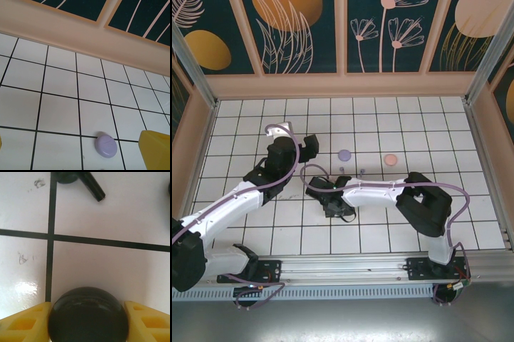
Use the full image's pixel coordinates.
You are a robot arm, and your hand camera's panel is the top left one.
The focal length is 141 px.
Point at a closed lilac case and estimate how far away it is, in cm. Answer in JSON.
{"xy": [106, 145], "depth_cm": 30.1}
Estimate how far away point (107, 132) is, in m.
0.34
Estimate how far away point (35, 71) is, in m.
0.39
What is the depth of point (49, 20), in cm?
44.9
